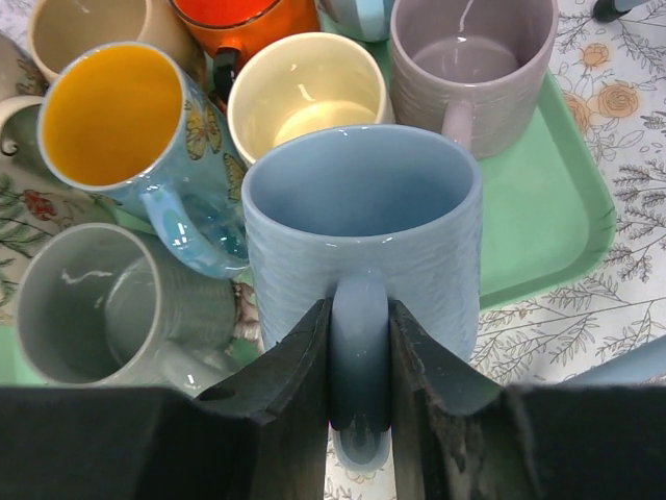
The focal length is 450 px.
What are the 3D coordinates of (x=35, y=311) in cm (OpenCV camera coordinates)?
(-16.9, 3.5, 26.6)

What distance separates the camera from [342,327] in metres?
0.118

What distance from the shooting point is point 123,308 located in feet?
1.113

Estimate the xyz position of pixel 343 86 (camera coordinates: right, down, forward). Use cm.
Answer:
(0.7, -10.0, 27.8)

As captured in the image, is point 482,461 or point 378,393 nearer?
point 482,461

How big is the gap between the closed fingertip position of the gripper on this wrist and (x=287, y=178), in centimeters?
7.3

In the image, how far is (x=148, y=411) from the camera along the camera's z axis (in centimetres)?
3.4

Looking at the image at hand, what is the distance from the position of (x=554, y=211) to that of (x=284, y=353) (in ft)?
0.843

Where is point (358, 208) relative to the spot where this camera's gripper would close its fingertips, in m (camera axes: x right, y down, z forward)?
(0.003, -0.039, 0.059)

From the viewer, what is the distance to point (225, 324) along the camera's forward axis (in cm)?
30.4

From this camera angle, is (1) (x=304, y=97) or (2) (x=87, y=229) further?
(1) (x=304, y=97)

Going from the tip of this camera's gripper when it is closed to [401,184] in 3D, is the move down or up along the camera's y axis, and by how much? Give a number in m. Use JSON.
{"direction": "up", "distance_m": 0.048}

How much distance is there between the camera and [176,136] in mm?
224

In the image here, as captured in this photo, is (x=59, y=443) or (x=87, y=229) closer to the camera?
(x=59, y=443)

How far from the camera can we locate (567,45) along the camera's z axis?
32.3 cm

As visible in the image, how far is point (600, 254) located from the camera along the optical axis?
26.8 cm

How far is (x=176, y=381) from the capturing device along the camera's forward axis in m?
0.241

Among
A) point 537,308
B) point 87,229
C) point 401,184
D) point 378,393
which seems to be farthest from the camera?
point 537,308

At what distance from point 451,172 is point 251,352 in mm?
201

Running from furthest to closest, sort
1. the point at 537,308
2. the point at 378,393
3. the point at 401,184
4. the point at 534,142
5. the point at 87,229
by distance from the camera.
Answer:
the point at 534,142 → the point at 537,308 → the point at 87,229 → the point at 401,184 → the point at 378,393

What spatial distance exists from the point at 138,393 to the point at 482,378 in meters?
0.065

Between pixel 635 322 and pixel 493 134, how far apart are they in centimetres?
14.9

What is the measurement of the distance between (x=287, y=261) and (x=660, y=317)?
0.840 feet

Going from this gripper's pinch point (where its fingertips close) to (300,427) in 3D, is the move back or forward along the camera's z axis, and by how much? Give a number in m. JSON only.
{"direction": "back", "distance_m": 0.068}

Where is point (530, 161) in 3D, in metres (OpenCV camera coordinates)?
(0.137, -0.061, 0.305)

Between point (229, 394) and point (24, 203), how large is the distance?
255 mm

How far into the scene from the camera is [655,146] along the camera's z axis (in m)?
0.294
